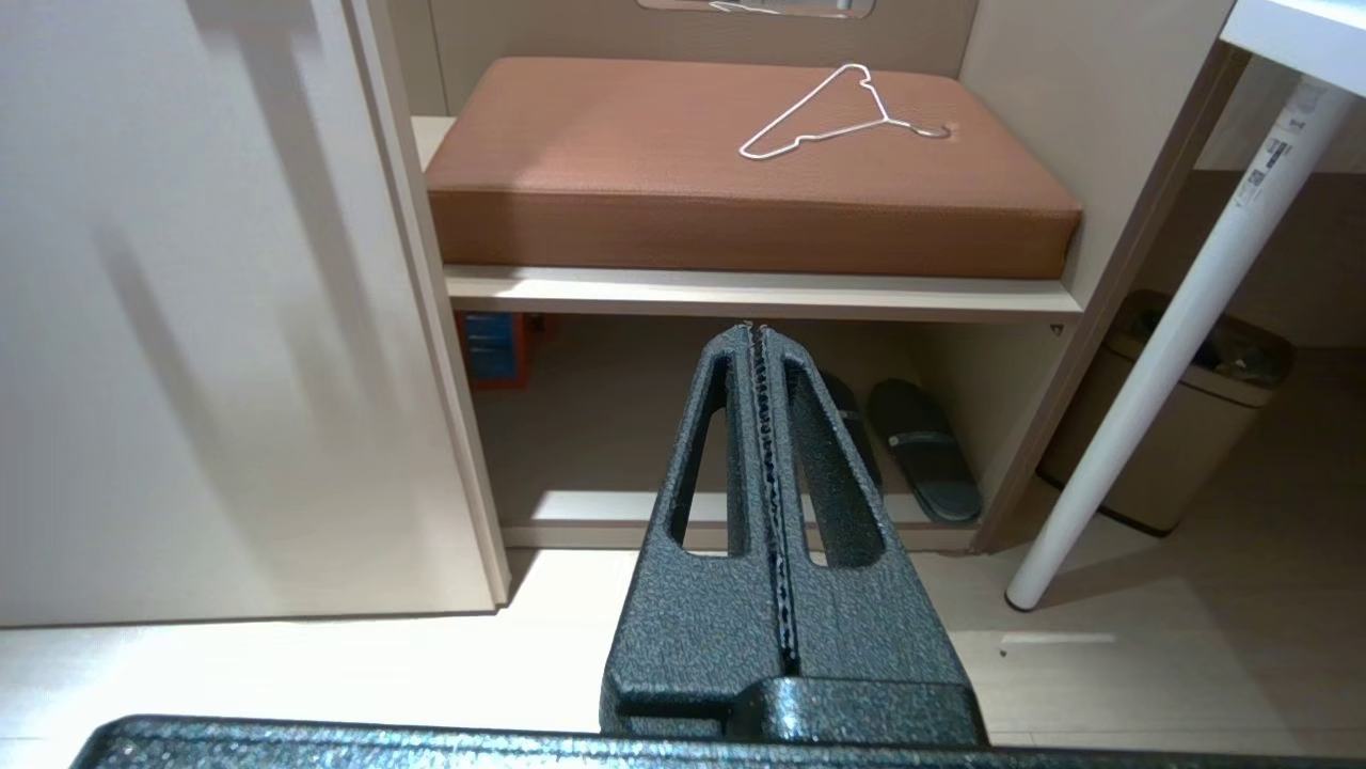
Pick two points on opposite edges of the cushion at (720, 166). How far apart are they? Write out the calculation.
Real size ≈ 67.2 cm
Opposite edges: (433, 159), (1053, 175)
Apparent size = √((1053 - 433)² + (175 - 159)²) = 620 px
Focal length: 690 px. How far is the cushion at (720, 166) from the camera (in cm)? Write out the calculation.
Distance = focal length · real size / apparent size = 690 · 67.2 / 620 = 74.8 cm
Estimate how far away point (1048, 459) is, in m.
1.07
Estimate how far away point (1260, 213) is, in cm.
56.0
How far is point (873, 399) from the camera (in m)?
1.09
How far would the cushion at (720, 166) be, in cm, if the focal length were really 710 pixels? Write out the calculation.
Distance = focal length · real size / apparent size = 710 · 67.2 / 620 = 77.0 cm
